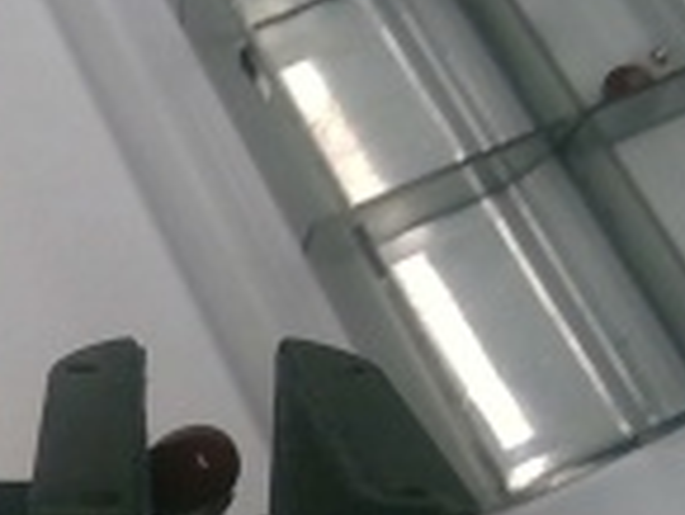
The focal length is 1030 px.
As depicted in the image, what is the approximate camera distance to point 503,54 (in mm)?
247

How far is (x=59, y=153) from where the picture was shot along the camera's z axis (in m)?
0.225

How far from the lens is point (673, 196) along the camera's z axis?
24.8 centimetres

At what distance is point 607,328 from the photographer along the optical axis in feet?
0.754

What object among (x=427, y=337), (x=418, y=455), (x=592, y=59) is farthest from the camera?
(x=592, y=59)

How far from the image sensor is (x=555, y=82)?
0.803 feet

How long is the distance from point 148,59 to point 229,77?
0.107 feet

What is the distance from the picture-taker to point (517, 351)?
22.5 cm

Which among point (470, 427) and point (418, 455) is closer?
point (418, 455)

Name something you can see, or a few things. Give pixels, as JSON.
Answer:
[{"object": "small pin", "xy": [191, 474]}]

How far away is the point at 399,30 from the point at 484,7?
1.9 cm

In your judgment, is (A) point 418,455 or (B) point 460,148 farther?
(B) point 460,148

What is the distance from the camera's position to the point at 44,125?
22.7 cm

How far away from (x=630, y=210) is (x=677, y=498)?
0.059 metres

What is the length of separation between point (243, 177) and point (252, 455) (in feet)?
0.207

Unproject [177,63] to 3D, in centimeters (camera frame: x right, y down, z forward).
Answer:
(-3.9, -4.5, 24.0)

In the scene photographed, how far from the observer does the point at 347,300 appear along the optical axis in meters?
0.208

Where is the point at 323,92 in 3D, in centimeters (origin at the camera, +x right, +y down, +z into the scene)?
(-0.6, -3.7, 24.2)
